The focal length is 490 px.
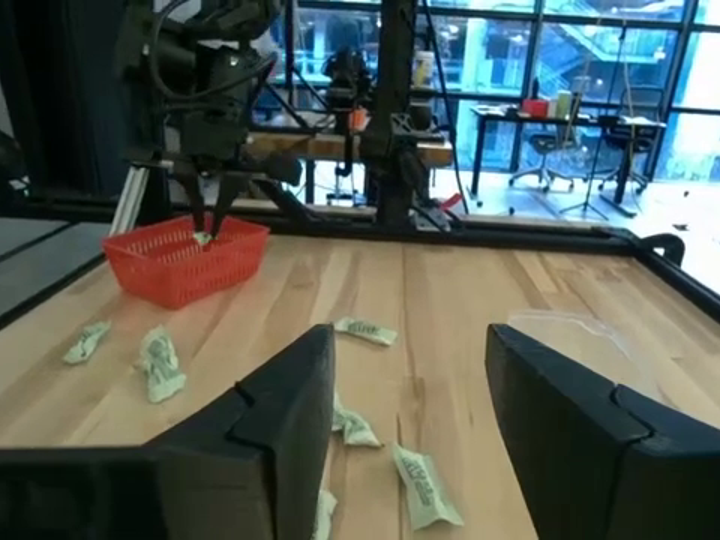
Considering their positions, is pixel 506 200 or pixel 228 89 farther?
pixel 506 200

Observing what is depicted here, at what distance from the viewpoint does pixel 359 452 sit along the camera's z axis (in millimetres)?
327

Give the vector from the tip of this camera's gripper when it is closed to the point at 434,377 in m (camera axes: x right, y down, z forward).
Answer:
(0.049, 0.072, 0.301)

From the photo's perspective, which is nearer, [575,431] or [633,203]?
[575,431]

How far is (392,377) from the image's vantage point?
0.41 metres

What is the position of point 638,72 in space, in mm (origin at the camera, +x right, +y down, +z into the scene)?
(2265, -1604, 3878)

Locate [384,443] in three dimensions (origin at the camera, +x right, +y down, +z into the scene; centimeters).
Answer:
(1.7, 11.9, 33.5)

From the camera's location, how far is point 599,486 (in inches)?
2.50

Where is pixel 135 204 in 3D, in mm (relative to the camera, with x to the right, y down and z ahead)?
(-310, -90, 685)

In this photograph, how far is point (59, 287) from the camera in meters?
0.53

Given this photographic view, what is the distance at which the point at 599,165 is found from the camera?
4.20 meters

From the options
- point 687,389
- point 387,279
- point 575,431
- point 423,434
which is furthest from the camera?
point 387,279

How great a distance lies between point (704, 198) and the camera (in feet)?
13.53

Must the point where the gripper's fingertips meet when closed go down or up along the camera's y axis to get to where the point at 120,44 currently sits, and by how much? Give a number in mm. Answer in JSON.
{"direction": "up", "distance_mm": 230}

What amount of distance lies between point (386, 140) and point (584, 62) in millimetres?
3974

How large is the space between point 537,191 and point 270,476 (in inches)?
185.88

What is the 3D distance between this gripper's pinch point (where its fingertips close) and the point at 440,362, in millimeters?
335

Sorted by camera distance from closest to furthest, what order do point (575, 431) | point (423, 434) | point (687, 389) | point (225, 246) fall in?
point (575, 431) < point (423, 434) < point (687, 389) < point (225, 246)

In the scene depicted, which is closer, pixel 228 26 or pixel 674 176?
pixel 228 26

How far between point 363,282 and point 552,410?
0.51 meters

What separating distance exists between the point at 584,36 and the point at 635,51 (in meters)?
0.43

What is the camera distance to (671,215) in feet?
12.70

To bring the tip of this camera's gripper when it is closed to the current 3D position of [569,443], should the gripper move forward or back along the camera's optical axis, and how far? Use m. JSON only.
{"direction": "back", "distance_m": 0.038}

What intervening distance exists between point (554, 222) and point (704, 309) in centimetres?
30.9

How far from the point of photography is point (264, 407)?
0.07 metres

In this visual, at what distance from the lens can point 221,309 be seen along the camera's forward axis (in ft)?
1.66

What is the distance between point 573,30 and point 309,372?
14.922 ft
